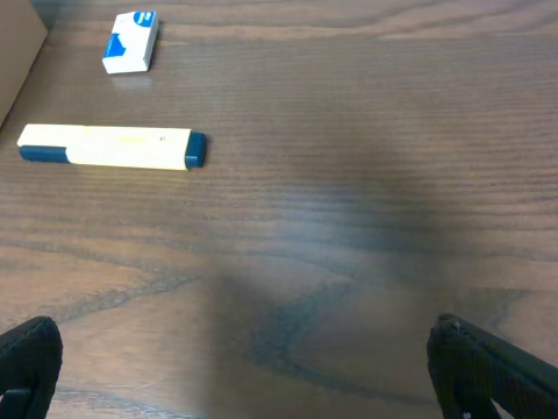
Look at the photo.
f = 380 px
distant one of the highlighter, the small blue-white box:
small blue-white box
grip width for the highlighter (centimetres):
2.4
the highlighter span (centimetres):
11.9
